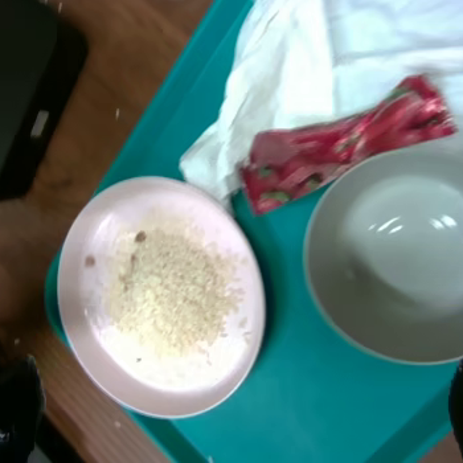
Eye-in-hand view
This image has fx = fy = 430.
**Where should a robot be, left or right of the red foil packet at (302, 158), to push it away from the side edge of the picture it's nearest?**
right

**Which direction of camera yaw, left or right, would take the small bowl at (422, 253) farther from the middle of the image?**
left

